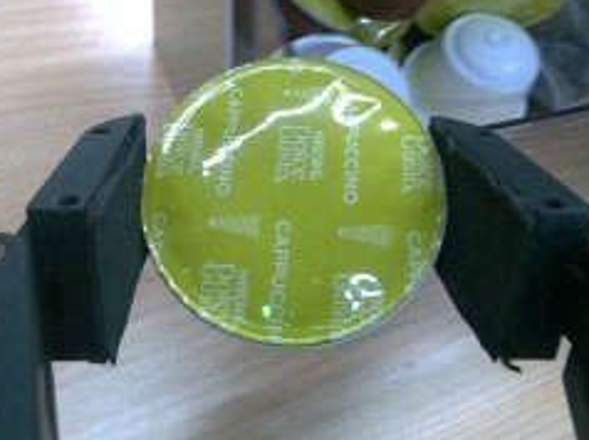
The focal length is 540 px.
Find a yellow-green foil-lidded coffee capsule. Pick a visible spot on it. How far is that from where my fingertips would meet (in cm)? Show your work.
Where the fingertips would meet: at (298, 201), depth ≈ 11.4 cm
Yellow-green foil-lidded coffee capsule: at (293, 186), depth ≈ 8.6 cm
Forward = object depth - fingertip depth = 8.6 - 11.4 = -2.8 cm
Right of the fingertips ≈ -0.3 cm
Down from the fingertips ≈ -0.4 cm
Straight-line distance = sqrt(forward^2 + right^2 + down^2) = sqrt((-2.8)^2 + (-0.3)^2 + (-0.4)^2) = 2.8 cm
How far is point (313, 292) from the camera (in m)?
0.08
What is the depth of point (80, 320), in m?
0.08
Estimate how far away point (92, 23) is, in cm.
30.1
